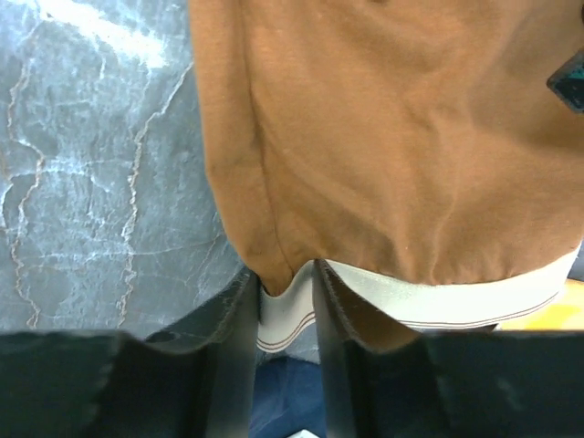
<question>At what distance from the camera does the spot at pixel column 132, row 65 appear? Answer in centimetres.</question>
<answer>About 10.5 centimetres from the camera.</answer>
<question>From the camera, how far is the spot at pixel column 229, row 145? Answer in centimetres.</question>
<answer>11.8 centimetres.</answer>
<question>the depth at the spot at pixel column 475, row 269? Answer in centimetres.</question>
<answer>The depth is 15.1 centimetres.</answer>
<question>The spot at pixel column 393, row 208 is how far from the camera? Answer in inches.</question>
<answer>The spot at pixel column 393, row 208 sits about 5.3 inches away.</answer>
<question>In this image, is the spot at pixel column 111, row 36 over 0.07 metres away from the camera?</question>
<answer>Yes.</answer>
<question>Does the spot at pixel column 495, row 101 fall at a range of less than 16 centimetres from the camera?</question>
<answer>Yes.</answer>
